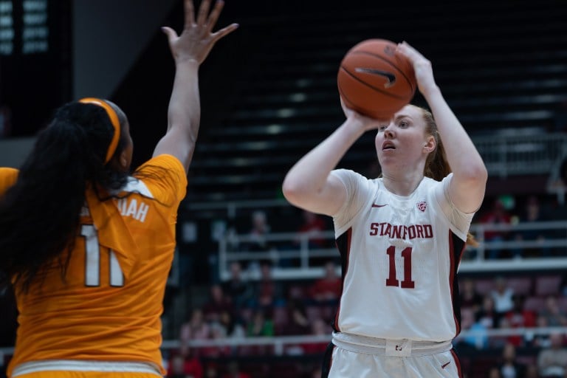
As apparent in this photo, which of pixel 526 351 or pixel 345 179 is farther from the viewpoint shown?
pixel 526 351

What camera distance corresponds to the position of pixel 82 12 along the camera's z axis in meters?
17.1

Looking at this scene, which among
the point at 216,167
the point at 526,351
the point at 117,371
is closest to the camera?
the point at 117,371

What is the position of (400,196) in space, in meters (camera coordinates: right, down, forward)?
(0.55, 0.04, 4.25)

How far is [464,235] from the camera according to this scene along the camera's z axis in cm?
415

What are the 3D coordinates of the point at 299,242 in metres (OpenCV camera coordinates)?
(0.28, 0.95, 16.06)

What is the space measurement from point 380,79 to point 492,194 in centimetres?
1443

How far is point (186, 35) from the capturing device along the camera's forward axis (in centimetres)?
378

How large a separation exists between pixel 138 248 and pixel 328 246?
1328 cm

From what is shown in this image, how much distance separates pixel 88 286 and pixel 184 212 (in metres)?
15.2

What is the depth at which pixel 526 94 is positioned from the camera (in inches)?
806

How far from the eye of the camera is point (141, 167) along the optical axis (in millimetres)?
3250

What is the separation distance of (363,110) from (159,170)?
95 cm

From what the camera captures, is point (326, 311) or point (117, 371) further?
point (326, 311)

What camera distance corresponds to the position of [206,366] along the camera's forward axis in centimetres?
1254

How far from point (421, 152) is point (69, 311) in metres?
2.01

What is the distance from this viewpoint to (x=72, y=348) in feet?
9.66

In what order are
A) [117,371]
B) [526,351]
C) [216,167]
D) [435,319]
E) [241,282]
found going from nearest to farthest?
[117,371], [435,319], [526,351], [241,282], [216,167]

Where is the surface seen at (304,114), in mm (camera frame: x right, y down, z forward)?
(489, -1726, 20969)

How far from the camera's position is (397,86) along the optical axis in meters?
3.74

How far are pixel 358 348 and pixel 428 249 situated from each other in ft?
1.79

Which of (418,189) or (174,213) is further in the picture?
(418,189)

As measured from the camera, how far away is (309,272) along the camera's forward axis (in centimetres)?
1557
